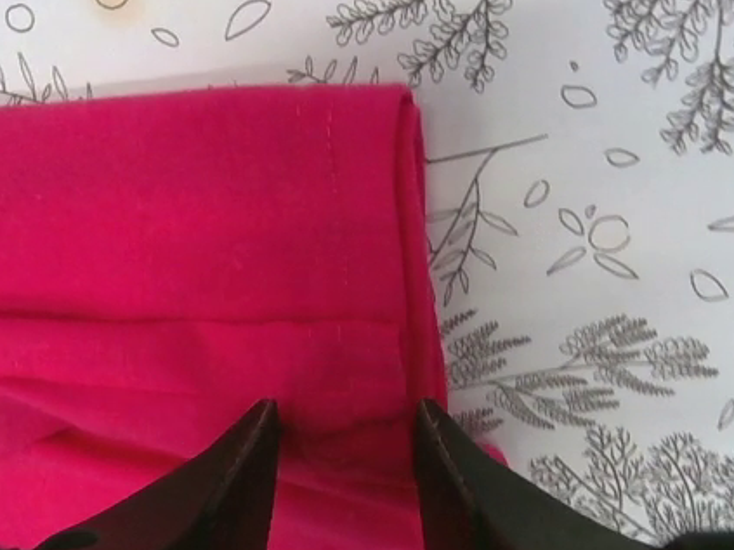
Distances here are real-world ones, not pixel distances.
Now find how far point [547, 75] is from point [399, 290].

52 mm.

Can you tell how far point [198, 295] is from the camera?

149 mm.

What's the length of the vector from point [243, 122] to point [342, 382]?

58 mm.

Q: distance between point [557, 533] and point [198, 295]?

97 mm.

Let me know the depth of point [399, 290].

142 mm.

At what distance from the camera does point [243, 122] appear?

140 mm.

Find the distance between point [547, 75] and the camera.

139 mm.

is the camera less than 100 mm away from point [557, 533]

Yes.

